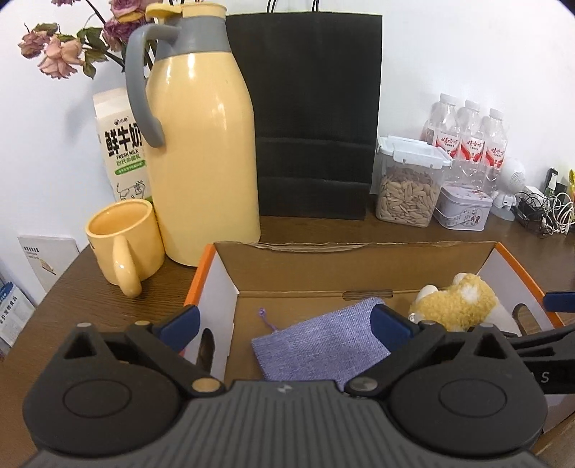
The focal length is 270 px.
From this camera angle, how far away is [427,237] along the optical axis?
1.297 ft

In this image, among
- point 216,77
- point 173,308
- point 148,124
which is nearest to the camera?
point 148,124

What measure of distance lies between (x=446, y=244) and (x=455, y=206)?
0.19m

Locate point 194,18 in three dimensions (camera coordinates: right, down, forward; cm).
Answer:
(-9.4, -23.0, 19.4)

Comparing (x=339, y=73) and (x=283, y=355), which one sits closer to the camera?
(x=283, y=355)

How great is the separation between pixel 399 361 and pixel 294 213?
0.38 meters

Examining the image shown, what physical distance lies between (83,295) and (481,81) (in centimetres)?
78.4

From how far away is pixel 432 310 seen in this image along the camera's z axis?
204 mm

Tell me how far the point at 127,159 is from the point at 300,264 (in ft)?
1.00

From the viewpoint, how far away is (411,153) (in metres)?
0.35

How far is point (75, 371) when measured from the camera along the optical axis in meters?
0.05

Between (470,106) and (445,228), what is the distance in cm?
25.6

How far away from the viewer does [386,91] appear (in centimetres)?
41.9

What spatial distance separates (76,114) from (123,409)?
71.9cm

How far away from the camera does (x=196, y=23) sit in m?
0.20

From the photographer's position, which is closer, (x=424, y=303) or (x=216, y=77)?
(x=424, y=303)

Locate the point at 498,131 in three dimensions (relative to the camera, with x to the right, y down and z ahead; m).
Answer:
(0.437, -0.225, 0.389)

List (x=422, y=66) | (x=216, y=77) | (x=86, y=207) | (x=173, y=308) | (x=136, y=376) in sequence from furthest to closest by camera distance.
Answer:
(x=86, y=207) → (x=422, y=66) → (x=173, y=308) → (x=216, y=77) → (x=136, y=376)

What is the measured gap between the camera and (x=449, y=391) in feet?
0.16

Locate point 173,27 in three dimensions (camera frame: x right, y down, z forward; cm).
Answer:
(-11.2, -21.1, 18.6)

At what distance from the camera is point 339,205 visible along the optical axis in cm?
42.4

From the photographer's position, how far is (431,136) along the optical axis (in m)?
0.42

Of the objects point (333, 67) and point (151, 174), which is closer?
point (151, 174)
